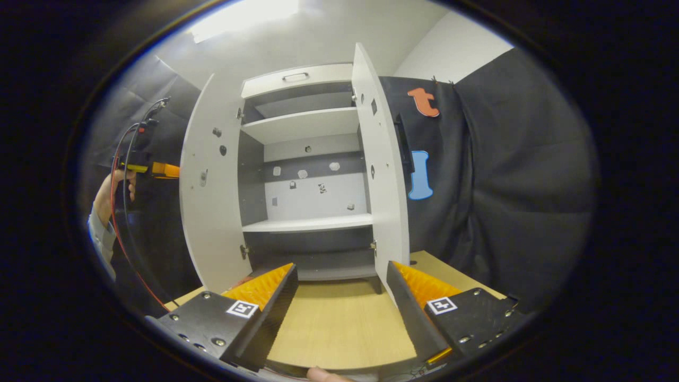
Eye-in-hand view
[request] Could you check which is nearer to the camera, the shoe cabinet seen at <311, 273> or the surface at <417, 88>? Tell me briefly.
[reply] It's the shoe cabinet seen at <311, 273>.
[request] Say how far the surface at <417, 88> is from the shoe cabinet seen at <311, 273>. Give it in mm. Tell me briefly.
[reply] Straight line: 1389 millimeters.
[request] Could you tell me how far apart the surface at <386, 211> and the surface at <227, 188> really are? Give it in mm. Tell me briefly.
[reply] Somewhere around 516 millimeters.
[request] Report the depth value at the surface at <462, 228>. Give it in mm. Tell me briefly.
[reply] 875 millimeters, roughly.
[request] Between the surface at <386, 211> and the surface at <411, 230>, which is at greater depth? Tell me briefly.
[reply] The surface at <411, 230> is more distant.
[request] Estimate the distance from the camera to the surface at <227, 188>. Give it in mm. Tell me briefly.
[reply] Around 495 millimeters.
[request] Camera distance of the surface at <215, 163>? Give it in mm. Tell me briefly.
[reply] I'd estimate 430 millimeters.
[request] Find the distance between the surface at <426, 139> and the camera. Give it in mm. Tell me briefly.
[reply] 861 millimeters.
